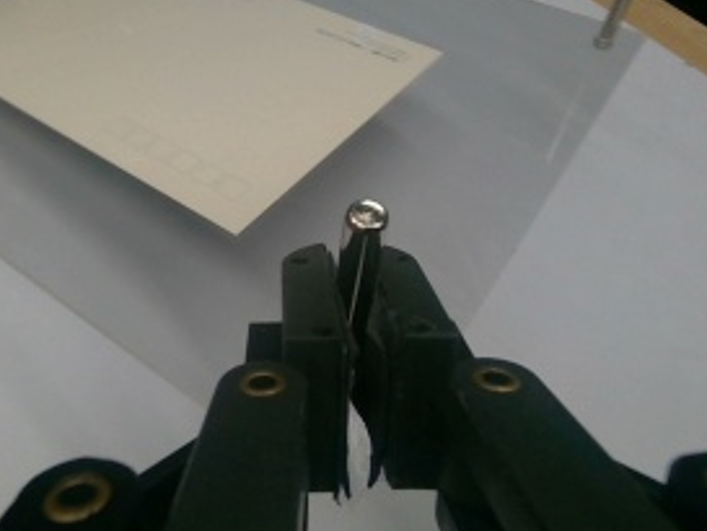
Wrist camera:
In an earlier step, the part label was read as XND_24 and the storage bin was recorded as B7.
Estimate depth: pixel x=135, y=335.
173 millimetres.
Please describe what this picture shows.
A black two-fingered gripper holds a slender object with a shiny metallic, rounded end above a pale surface, with a cream-coloured card lying beyond it.
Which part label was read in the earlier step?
XND_24
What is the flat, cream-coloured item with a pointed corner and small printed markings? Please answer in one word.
Card
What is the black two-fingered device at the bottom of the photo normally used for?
Gripping and holding objects
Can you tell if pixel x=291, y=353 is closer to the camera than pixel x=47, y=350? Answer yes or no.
yes
